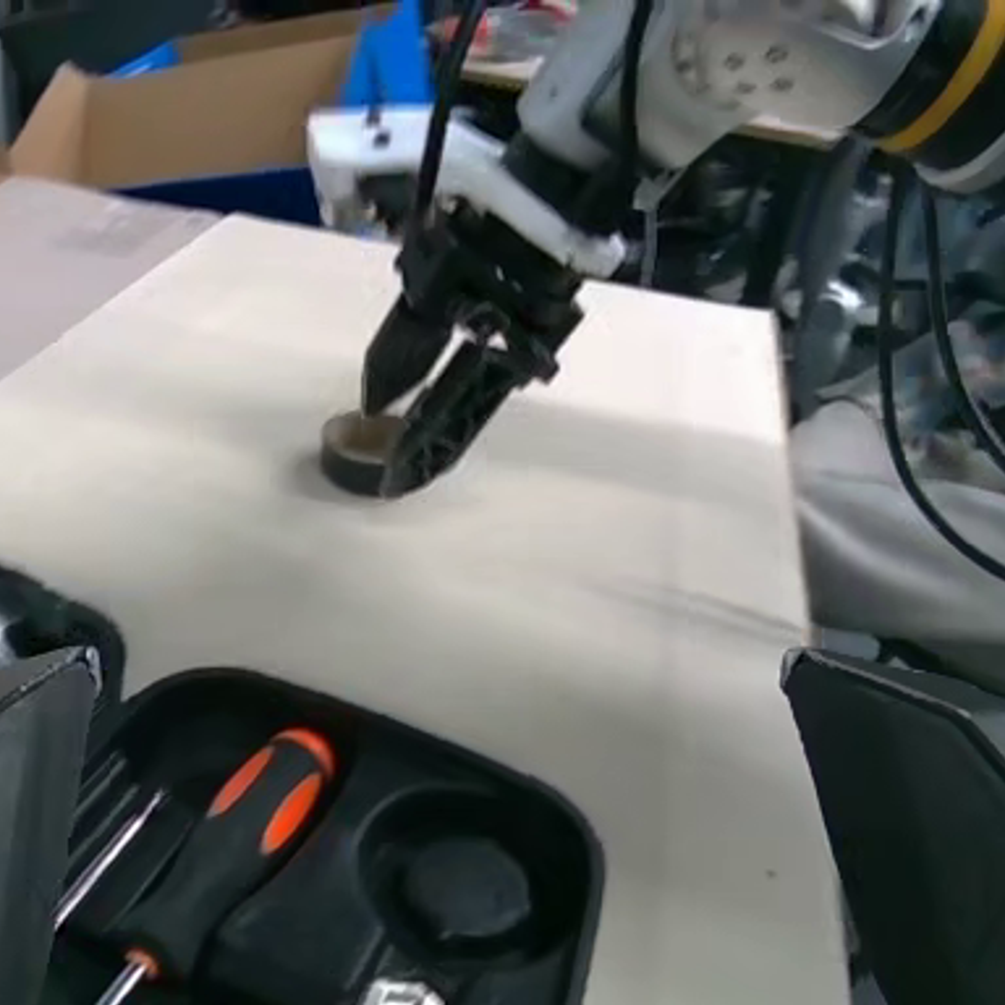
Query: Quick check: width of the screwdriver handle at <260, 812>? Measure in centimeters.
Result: about 2.1 centimetres
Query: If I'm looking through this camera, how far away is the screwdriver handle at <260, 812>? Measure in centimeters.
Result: about 26.9 centimetres
